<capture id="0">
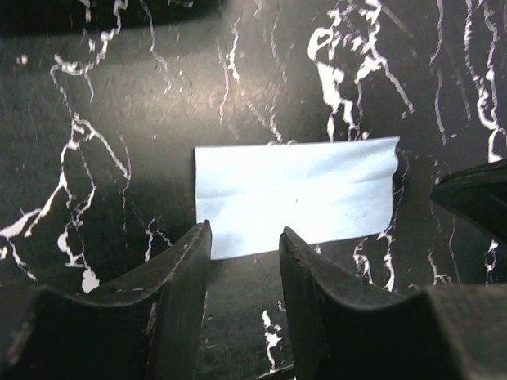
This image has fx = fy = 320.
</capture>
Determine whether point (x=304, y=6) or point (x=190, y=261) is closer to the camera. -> point (x=190, y=261)
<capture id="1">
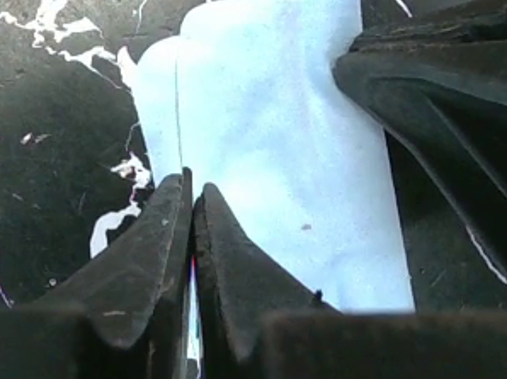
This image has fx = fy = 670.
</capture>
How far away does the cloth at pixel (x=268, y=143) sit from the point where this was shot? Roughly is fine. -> 181 mm
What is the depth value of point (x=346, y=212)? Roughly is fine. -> 191 mm
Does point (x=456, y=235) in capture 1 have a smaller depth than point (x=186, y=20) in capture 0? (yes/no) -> no
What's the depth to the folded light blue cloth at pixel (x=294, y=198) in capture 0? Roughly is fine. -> 203 mm
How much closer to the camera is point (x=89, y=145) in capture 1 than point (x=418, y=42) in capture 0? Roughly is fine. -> 53 mm
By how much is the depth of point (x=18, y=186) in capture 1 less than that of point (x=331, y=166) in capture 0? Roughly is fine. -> 41 mm
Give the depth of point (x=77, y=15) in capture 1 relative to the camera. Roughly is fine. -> 164 mm
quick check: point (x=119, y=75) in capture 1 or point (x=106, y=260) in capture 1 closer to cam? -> point (x=106, y=260) in capture 1
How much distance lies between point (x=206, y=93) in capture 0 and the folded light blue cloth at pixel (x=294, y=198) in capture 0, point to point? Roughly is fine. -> 83 mm
